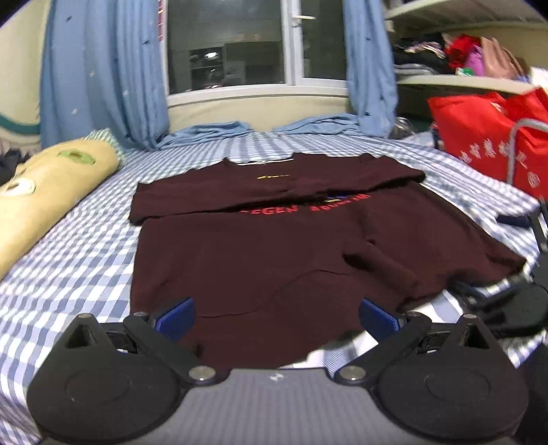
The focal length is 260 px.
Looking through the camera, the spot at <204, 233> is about 342mm away.
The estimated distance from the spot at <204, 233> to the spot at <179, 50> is 1606mm.
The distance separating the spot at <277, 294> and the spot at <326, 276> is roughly 53mm.
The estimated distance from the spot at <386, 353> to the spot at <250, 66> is 1769mm.
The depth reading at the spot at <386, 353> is 65mm.
